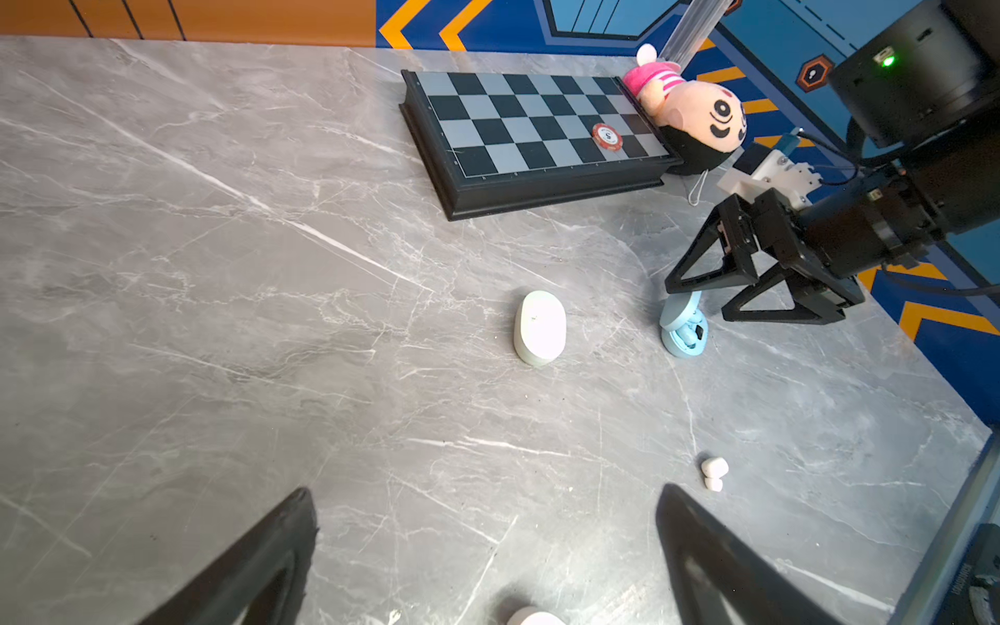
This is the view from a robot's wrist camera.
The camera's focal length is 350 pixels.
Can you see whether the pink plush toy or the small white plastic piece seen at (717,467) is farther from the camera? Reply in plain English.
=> The pink plush toy is deeper.
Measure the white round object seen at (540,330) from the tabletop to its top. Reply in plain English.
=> Its top is 0.026 metres up.
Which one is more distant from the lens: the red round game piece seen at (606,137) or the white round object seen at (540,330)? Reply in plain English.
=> The red round game piece is the more distant one.
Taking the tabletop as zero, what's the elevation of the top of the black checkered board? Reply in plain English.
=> It reaches 0.038 metres.
